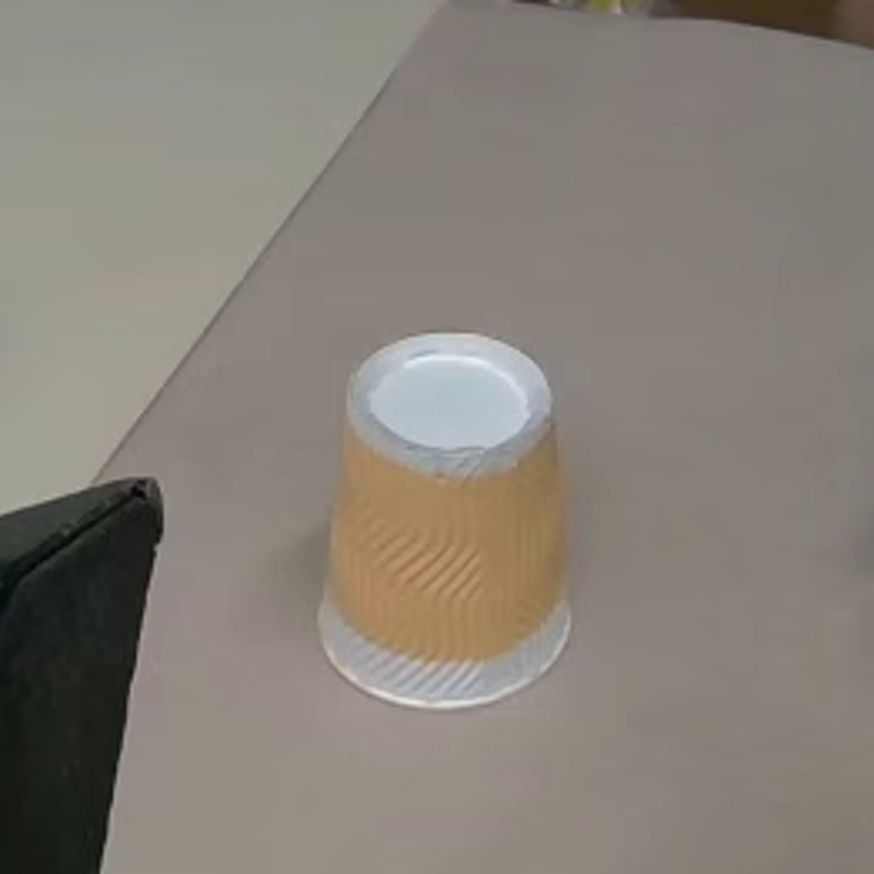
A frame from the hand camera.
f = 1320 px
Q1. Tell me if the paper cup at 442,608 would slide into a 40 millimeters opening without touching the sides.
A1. nope

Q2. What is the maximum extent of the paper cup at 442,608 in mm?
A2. 101

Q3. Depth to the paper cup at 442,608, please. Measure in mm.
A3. 353

